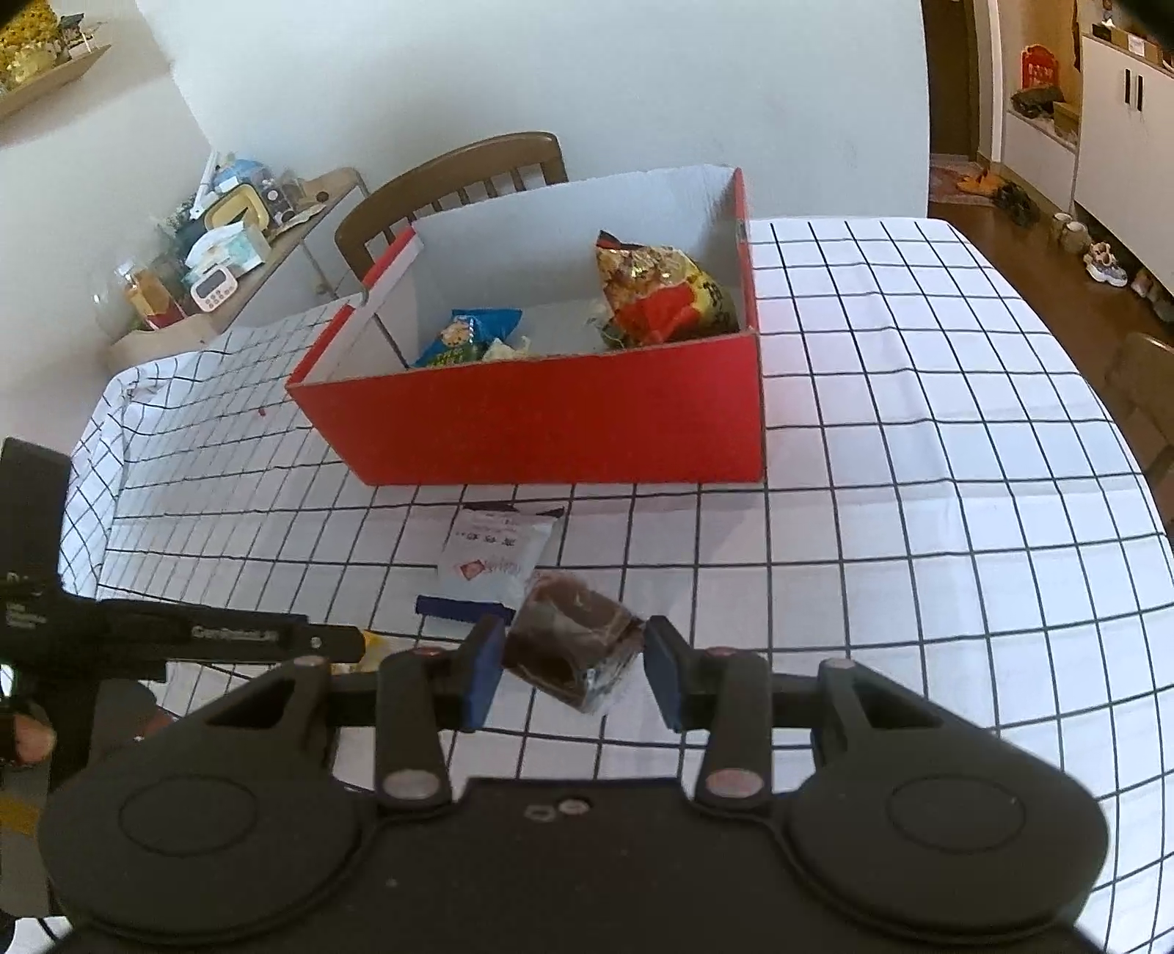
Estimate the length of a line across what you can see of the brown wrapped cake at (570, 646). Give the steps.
Physical size ~ 2.9 cm
Edge pixels: (544, 692), (601, 594)
Size in pixels = sqrt((601 - 544)**2 + (692 - 594)**2) = 113 px
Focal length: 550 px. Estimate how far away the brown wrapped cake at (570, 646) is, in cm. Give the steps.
Depth = focal length * physical size / size in pixels = 550 * 2.9 / 113 = 14.1 cm
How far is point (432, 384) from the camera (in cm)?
27.2
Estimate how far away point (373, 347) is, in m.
0.38
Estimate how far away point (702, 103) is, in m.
0.88
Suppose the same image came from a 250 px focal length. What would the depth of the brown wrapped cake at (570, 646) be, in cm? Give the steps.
Depth = focal length * physical size / size in pixels = 250 * 2.9 / 113 = 6.4 cm
